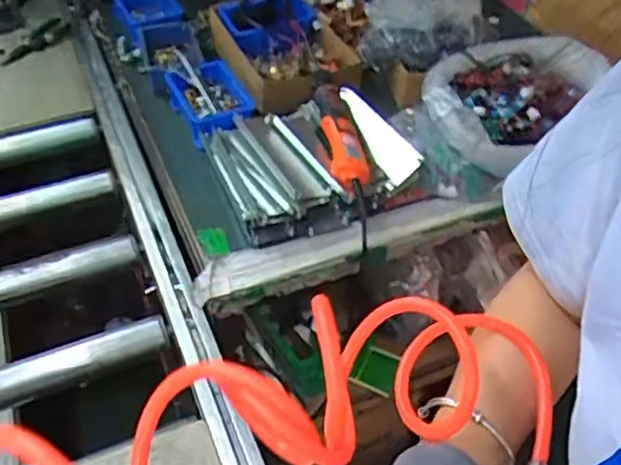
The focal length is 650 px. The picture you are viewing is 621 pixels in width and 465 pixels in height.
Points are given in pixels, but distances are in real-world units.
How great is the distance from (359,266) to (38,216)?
48.9cm

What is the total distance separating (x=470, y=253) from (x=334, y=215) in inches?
17.30

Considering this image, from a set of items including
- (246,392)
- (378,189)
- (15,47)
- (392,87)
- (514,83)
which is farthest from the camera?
(15,47)

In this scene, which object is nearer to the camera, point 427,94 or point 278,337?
point 427,94

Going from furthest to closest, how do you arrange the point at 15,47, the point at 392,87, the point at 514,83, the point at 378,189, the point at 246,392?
the point at 15,47
the point at 392,87
the point at 514,83
the point at 378,189
the point at 246,392

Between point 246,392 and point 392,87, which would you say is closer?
point 246,392

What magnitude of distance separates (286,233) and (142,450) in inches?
21.15

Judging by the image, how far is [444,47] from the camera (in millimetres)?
966

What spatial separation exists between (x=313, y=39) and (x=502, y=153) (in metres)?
0.39

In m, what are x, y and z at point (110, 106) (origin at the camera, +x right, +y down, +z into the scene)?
(-0.358, -0.227, 1.158)

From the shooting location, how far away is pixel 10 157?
3.608ft

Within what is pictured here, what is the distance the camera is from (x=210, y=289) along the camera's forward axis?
0.77m

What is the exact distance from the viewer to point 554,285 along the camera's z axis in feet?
1.34

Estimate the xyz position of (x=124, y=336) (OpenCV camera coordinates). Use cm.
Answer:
(-22.2, 12.5, 77.4)

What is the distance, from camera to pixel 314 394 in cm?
108.1

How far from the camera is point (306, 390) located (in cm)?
107.9

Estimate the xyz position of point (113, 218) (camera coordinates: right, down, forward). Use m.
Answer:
(-0.345, -0.025, 1.138)

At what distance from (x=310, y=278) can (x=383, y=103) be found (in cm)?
37.6

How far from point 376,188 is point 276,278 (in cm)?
17.6

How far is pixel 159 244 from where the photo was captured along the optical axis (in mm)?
880

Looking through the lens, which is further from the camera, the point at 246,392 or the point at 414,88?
the point at 414,88

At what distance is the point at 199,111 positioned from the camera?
100.0cm

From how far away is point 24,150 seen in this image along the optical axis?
1098 millimetres
